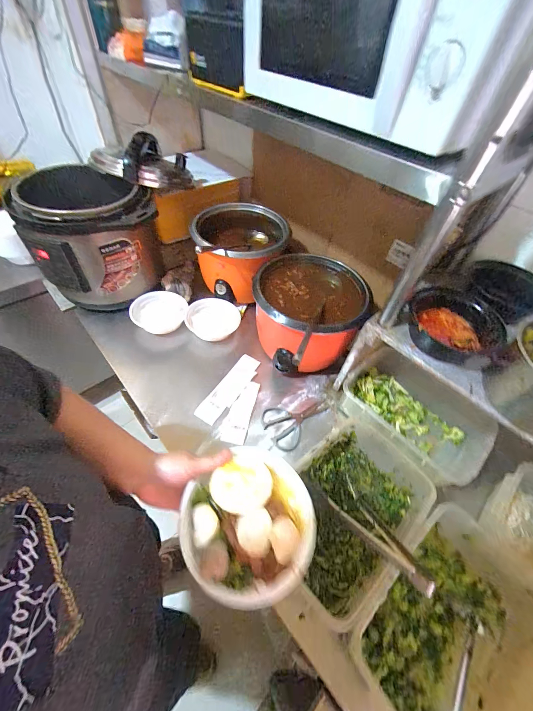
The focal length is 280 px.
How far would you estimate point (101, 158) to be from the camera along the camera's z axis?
732mm

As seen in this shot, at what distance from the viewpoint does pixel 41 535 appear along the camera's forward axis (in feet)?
0.75

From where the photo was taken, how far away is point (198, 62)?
0.61 metres

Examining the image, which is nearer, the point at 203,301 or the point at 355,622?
the point at 355,622

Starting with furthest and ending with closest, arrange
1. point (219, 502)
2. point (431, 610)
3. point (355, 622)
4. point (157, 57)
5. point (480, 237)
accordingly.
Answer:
point (157, 57)
point (480, 237)
point (431, 610)
point (355, 622)
point (219, 502)

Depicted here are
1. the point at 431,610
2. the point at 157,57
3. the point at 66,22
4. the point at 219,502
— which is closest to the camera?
the point at 219,502

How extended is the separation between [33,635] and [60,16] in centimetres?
150.9

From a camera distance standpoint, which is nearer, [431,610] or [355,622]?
[355,622]

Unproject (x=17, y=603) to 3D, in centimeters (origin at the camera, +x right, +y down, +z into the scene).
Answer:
(-18.1, 18.1, 20.1)

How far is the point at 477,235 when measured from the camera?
0.61m

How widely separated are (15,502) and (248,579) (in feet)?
0.80

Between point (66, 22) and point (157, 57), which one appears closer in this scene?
point (157, 57)

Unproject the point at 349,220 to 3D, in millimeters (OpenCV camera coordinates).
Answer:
(263, -425, 871)

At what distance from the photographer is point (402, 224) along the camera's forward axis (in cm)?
77.4

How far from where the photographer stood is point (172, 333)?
2.748 ft

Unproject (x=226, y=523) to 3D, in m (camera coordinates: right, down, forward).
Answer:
(-0.048, 0.201, 0.332)

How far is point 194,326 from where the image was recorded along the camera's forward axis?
84.7 centimetres

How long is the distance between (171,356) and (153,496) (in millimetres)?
520

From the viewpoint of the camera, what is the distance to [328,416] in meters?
0.73

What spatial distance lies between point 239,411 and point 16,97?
1476 millimetres

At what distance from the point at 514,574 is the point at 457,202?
63.4 cm

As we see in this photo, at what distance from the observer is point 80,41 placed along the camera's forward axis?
2.898 ft

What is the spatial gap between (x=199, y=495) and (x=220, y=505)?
0.138 feet
